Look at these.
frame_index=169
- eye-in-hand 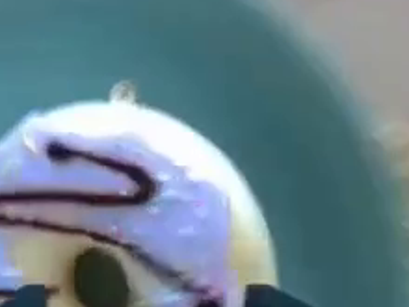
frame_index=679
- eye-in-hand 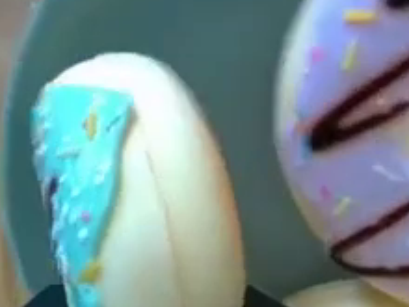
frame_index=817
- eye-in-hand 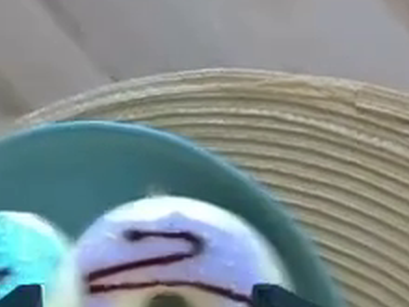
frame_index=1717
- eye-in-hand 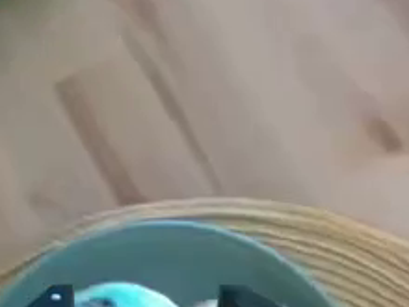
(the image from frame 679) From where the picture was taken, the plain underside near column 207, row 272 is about 9.0cm away.
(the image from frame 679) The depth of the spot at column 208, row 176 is 9.4cm.
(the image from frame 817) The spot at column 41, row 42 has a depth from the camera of 23.9cm.
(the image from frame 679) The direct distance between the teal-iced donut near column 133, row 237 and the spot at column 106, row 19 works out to 6.6cm.
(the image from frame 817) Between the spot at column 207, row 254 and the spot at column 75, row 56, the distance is 9.7cm.
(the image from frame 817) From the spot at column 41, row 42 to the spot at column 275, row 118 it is 9.6cm.
